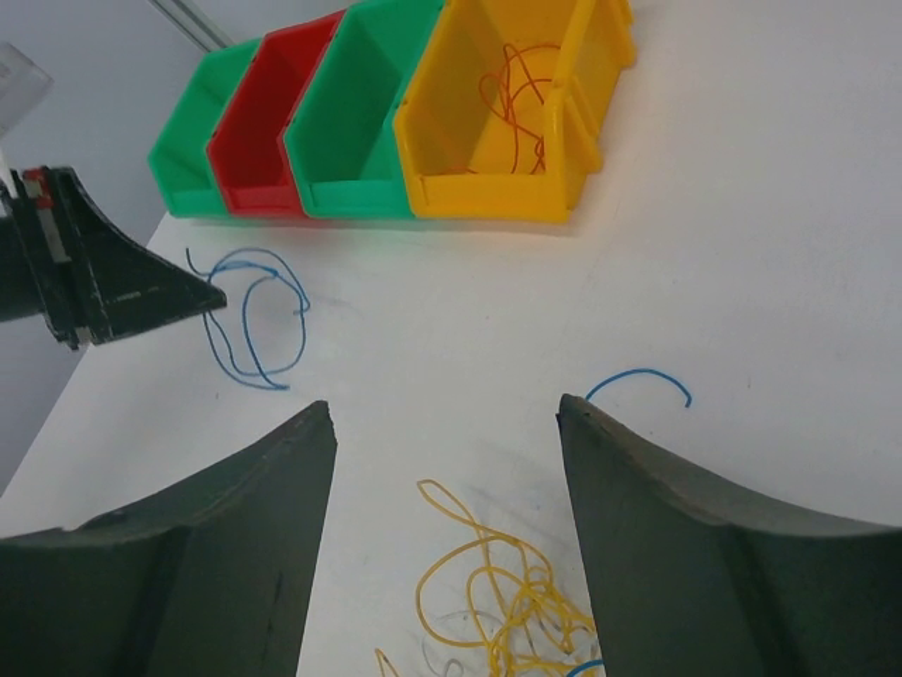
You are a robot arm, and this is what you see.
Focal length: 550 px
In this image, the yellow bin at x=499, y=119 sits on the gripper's right.
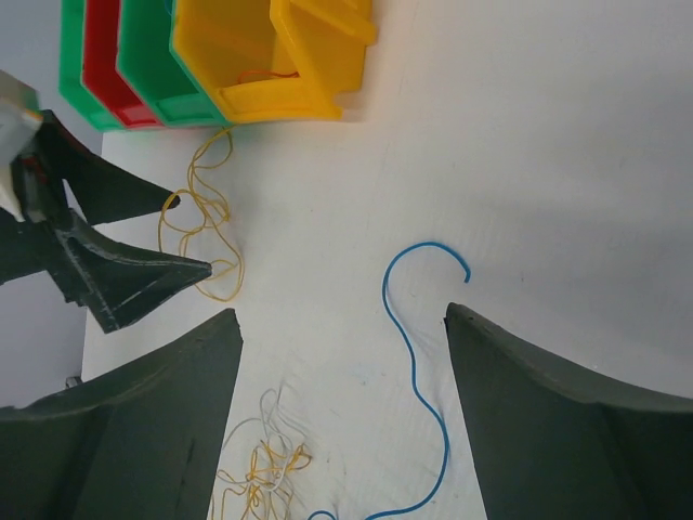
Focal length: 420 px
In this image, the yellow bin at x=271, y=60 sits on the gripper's left.
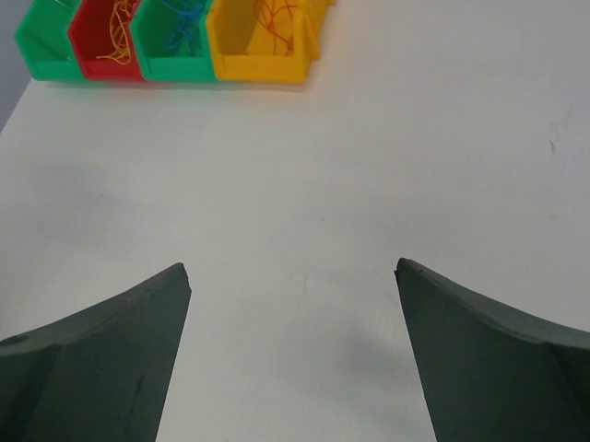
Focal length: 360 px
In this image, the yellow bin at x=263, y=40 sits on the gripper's left.
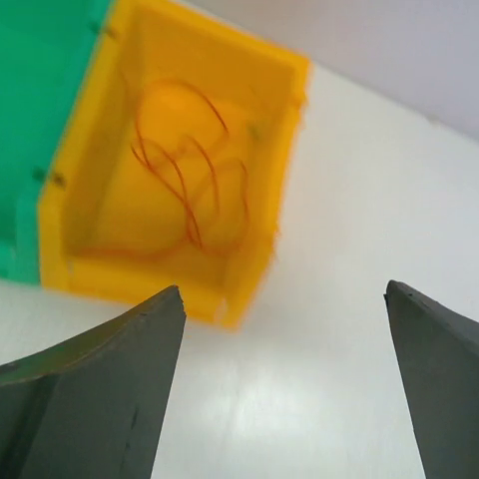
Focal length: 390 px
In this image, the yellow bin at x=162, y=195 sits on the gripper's left.
